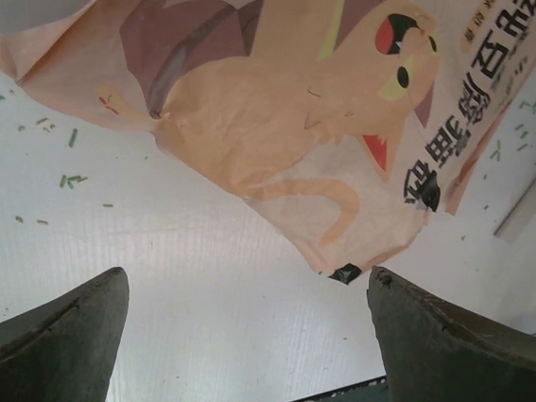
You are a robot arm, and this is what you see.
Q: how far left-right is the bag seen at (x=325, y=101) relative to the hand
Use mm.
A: 40 millimeters to the right
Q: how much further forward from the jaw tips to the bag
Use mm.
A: approximately 102 millimeters
